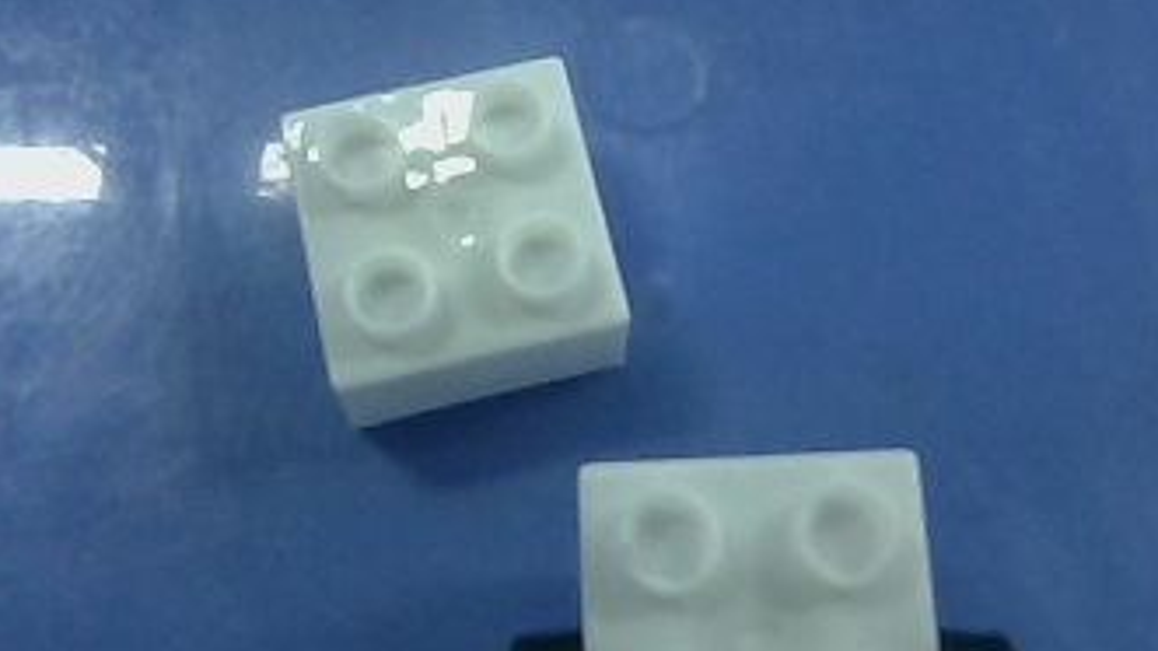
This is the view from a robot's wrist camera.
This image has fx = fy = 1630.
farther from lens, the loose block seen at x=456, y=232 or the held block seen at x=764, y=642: The loose block.
